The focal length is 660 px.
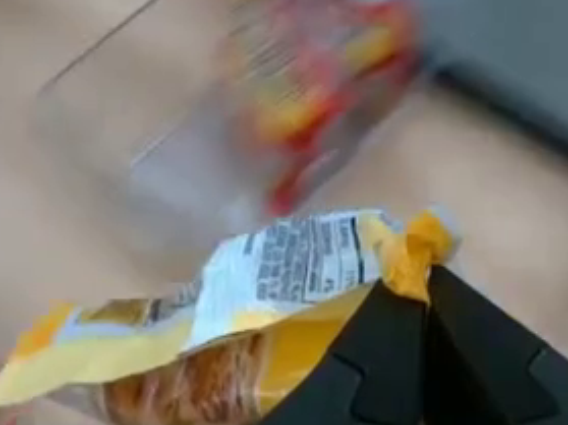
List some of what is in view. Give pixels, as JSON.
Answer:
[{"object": "yellow Maruchan packet", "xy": [206, 334]}]

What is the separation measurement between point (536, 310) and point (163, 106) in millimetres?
301

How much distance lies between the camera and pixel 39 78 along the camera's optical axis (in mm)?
506

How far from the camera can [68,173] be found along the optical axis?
0.473 m

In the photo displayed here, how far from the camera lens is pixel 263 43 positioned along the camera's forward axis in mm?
418

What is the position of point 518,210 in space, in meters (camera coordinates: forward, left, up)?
(0.461, -0.169, 0.001)

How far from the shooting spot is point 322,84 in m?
0.412

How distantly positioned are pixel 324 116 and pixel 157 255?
0.143 metres

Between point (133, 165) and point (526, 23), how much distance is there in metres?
1.373

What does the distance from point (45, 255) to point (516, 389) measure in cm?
42.2

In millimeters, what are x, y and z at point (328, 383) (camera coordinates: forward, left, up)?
(68, -5, -17)

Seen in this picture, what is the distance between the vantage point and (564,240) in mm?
450

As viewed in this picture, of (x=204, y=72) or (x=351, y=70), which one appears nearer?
(x=351, y=70)

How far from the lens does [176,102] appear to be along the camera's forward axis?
0.498 meters

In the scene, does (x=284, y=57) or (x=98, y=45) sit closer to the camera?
(x=284, y=57)

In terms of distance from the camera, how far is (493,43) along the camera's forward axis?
154.2cm

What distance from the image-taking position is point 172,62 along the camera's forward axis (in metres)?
0.512

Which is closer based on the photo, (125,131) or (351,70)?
(351,70)
